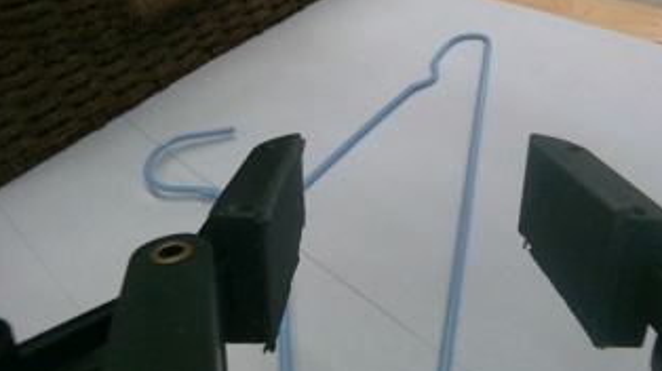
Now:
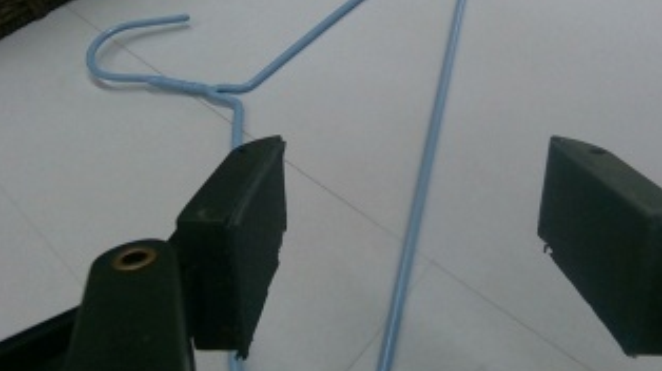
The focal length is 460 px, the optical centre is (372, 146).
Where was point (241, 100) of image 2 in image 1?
hidden
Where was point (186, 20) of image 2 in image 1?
[232, 131]
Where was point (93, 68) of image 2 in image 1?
[150, 178]
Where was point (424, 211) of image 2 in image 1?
[458, 322]
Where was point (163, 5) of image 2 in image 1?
[209, 116]
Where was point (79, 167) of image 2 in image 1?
hidden
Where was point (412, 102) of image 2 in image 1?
[440, 212]
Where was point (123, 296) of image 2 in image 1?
on the gripper
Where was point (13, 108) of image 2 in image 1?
[77, 217]
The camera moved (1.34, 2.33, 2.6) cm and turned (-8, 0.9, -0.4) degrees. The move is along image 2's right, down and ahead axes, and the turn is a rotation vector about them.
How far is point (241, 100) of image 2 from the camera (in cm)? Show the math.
Same point in image 1: hidden, so can't triangulate
Depth by eye ≈ 23.8 cm
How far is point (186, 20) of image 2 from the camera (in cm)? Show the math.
Same point in image 1: (232, 131)
Lens distortion: small
With the camera's turn undone = (232, 131) rotated by (8, -0.9, 0.4) degrees = (222, 65)
Disparity in y = 65 − 20 = 45 px
Pixels from centre = 65 − 146 = -81 px
Depth = (focal length × move down − pixels from centre × move ahead) / disparity = (460 × 2.33 − (-81) × 2.6) / 45 = (1071.8 − (-210.6)) / 45 = 1282.4 / 45 = 28.5 cm
